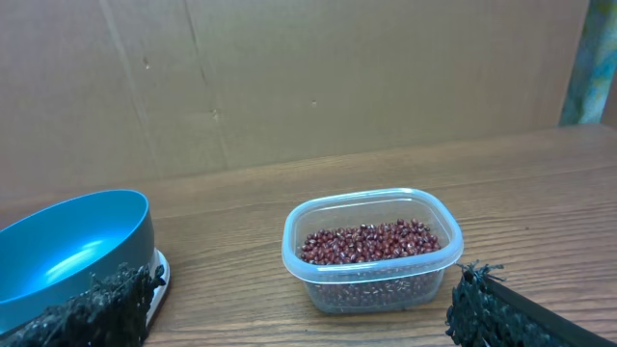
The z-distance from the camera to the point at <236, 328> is 0.299 metres.
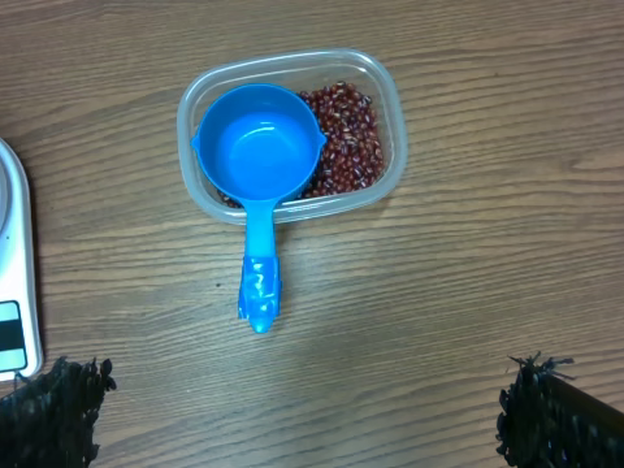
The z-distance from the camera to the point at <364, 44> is 0.384 metres.
